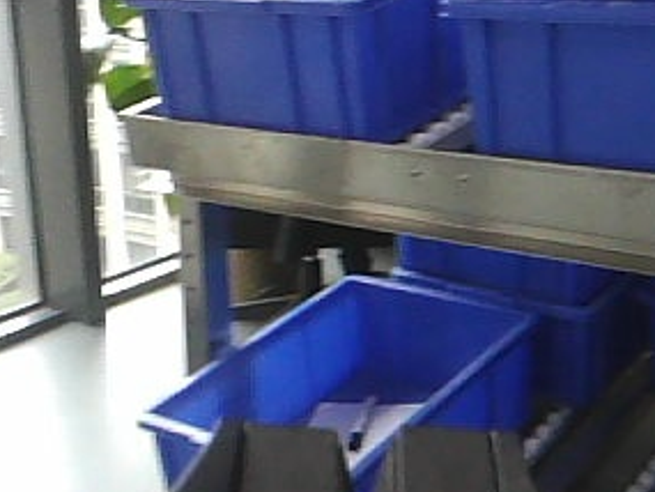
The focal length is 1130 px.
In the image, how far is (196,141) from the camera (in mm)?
1232

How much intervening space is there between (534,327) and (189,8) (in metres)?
0.72

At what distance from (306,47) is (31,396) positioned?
1593mm

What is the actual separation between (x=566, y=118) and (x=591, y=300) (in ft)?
2.24

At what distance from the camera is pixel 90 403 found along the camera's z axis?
255.1 centimetres

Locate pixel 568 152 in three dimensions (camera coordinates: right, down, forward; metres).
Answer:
(0.215, -0.083, 1.004)

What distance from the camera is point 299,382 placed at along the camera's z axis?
1.55 metres

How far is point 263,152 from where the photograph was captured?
119.2 cm

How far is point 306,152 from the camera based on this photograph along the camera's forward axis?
1158mm

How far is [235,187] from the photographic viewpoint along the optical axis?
4.027 feet

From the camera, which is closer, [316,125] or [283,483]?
[283,483]

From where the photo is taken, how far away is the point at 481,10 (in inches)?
39.40

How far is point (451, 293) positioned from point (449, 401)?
14.43 inches

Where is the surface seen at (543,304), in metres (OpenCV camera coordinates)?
(0.317, 0.086, 1.652)

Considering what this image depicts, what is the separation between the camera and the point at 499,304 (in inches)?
64.94

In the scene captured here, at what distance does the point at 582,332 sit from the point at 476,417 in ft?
0.79

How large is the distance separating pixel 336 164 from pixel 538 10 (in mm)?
261

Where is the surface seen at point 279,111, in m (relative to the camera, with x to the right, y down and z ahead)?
(-0.049, -0.137, 1.151)

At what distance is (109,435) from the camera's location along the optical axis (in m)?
2.52

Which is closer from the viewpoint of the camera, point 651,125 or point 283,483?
point 283,483
